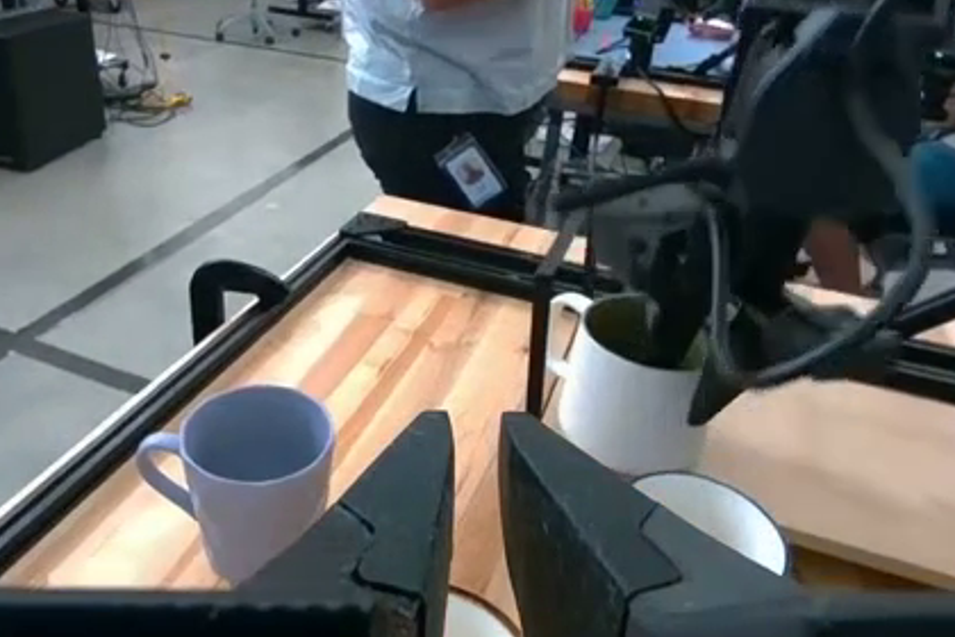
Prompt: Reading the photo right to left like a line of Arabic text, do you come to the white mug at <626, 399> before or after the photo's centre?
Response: before

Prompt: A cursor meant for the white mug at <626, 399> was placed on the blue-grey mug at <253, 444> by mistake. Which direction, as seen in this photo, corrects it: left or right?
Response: right

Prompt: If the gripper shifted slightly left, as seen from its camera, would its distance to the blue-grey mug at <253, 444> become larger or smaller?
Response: smaller

